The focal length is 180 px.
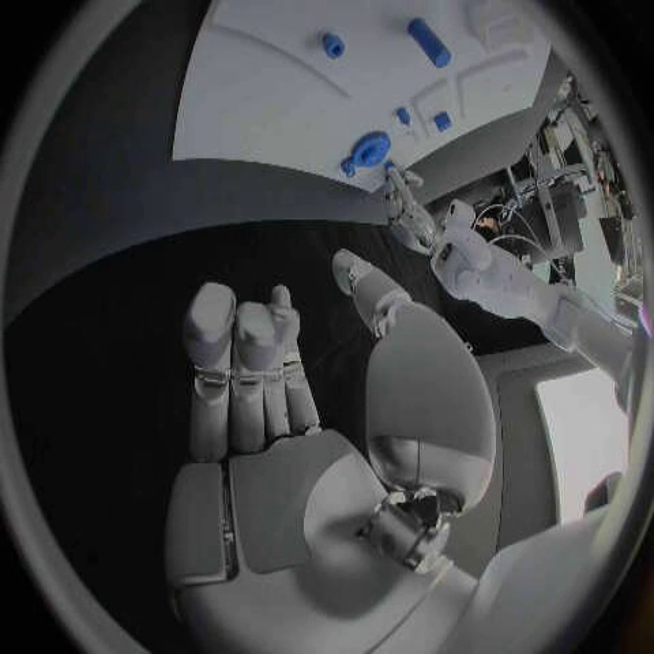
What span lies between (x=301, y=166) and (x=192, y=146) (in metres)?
0.151

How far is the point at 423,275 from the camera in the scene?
2062 mm

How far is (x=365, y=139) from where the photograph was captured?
19.7 centimetres

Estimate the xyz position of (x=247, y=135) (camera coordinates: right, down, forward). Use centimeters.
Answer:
(-7.5, -15.4, 13.7)

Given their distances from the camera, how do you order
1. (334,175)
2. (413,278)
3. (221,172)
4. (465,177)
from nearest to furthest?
(221,172)
(334,175)
(465,177)
(413,278)

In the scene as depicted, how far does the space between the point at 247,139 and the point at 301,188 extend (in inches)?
6.04

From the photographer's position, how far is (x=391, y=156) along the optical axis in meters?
0.260

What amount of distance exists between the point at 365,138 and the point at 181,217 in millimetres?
267

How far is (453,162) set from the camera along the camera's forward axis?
0.332 meters

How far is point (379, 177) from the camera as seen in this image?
1.080 ft

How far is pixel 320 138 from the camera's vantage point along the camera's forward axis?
182 millimetres

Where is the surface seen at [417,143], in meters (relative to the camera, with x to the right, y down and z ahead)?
(0.167, -0.257, 0.234)

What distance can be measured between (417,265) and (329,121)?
2177 mm

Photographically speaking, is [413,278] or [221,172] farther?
[413,278]

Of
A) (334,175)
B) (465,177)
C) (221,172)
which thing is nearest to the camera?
(221,172)

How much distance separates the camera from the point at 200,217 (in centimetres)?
21.8

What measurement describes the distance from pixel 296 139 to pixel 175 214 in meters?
0.173

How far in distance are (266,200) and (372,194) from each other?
287 mm

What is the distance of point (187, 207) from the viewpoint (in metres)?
0.184

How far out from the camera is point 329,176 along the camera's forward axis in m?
0.272

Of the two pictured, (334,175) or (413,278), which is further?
(413,278)

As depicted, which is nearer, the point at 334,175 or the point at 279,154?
the point at 279,154

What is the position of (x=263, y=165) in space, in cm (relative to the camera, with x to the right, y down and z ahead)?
(-7.4, -16.4, 19.2)
